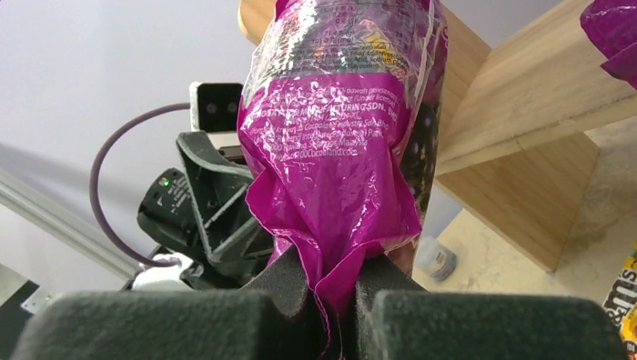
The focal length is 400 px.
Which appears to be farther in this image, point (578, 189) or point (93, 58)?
point (93, 58)

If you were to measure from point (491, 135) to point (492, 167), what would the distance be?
0.136 m

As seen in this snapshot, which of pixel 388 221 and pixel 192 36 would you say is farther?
pixel 192 36

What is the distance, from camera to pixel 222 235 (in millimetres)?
255

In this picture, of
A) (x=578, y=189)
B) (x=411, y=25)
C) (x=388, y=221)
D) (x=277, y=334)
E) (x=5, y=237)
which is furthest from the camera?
(x=5, y=237)

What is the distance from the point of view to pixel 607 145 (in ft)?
1.688

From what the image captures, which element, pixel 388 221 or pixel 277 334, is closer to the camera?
pixel 277 334

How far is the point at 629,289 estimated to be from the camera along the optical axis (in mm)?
342

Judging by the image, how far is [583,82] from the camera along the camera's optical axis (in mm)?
270

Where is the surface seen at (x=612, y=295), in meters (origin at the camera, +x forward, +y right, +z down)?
(0.353, 0.276, 0.109)

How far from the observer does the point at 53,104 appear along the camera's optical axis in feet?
2.594

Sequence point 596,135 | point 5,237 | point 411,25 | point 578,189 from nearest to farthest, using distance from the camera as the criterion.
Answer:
point 411,25, point 578,189, point 596,135, point 5,237

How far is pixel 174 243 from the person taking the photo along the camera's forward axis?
364mm

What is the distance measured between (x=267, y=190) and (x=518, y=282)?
508 millimetres

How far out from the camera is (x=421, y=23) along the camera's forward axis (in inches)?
4.52

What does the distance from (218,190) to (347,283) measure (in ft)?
0.637

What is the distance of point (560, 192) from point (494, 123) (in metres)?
0.213

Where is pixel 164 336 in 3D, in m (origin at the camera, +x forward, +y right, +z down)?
(0.033, -0.013, 0.013)

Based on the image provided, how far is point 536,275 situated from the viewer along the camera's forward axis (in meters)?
0.485

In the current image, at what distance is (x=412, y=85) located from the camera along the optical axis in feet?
0.346

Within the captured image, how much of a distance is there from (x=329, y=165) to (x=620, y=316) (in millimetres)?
389

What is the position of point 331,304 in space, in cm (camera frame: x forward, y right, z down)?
(8.2, 0.3, 2.6)
